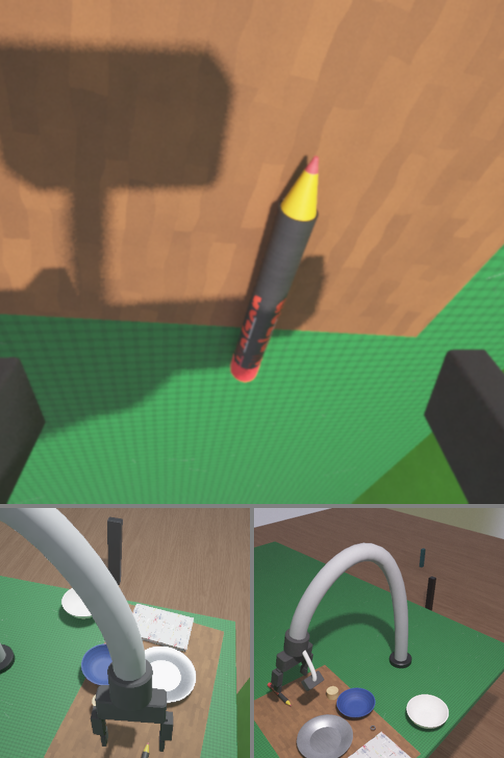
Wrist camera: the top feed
Input: Tell me the distance between the camera and the marker at pixel (276,271). Measure in cm.
Output: 16.1 cm.
Input: Need the farther of the spot at (423,295) and the spot at (298,127) from the camera.
Output: The spot at (423,295).
Input: What depth would a depth sensor at the camera report for the spot at (305,426)? Measure in cm.
Output: 32.3 cm.
Input: How far into the scene is the spot at (397,406), counting from the camera? Measure in cm.
Output: 32.0 cm.
Input: Does the spot at (286,24) lie farther from the camera than the spot at (139,285)? Yes or no?
Output: No.
